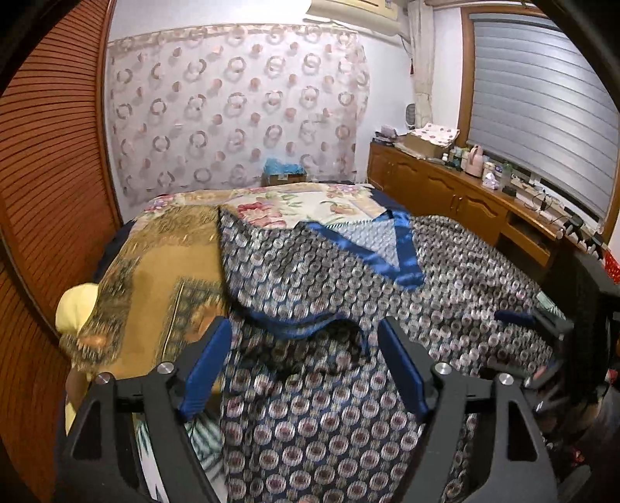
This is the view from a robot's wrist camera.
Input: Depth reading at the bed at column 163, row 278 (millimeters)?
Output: 220
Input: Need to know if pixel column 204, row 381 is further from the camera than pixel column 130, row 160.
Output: no
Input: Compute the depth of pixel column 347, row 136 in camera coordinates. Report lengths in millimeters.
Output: 1949
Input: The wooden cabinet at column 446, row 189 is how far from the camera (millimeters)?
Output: 1385
